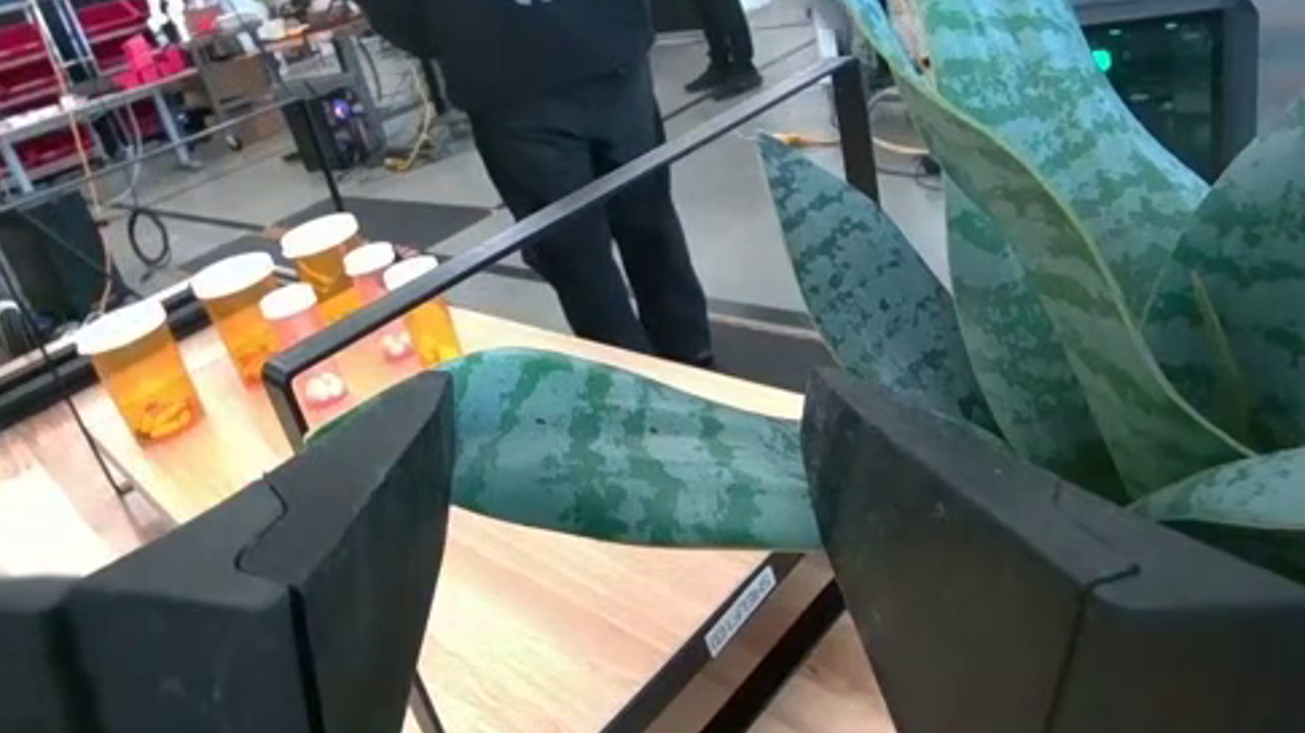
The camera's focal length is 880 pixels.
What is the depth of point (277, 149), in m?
4.945
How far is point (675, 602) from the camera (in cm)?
25.7
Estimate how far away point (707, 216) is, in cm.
302.5
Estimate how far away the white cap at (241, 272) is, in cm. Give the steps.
Physical span ≈ 4.7 cm
Endpoints: (192, 289), (273, 262)
Span in the image = √((273 - 192)² + (289 - 262)²) = 85 px
Distance from the camera = focal length · physical span / span in the image = 880 · 4.7 / 85 = 48.7 cm
